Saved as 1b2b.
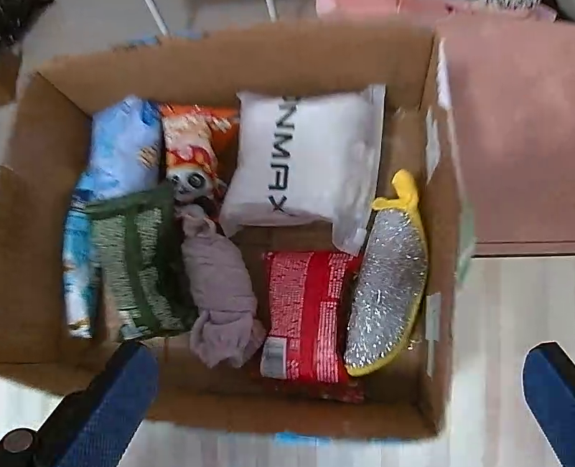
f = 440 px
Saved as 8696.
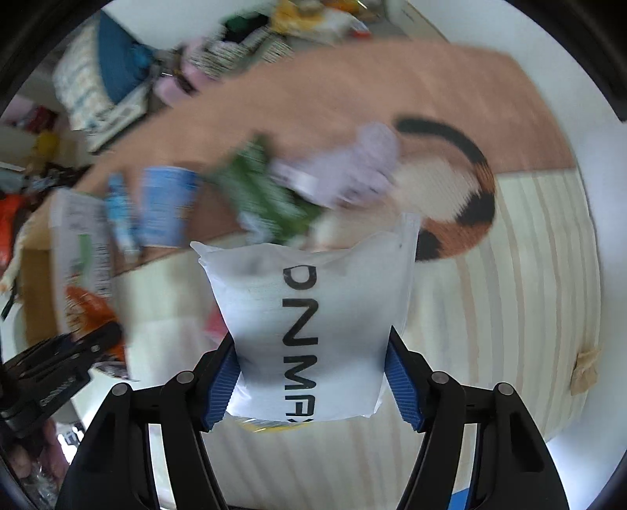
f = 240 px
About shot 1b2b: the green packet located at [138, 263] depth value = 0.299 m
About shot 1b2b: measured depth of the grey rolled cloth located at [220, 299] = 0.307 m
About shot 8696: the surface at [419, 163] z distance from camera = 0.232 m
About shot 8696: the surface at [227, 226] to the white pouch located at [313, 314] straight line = 0.208 m
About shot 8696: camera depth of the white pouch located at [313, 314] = 0.092 m
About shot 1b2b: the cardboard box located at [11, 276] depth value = 0.313 m
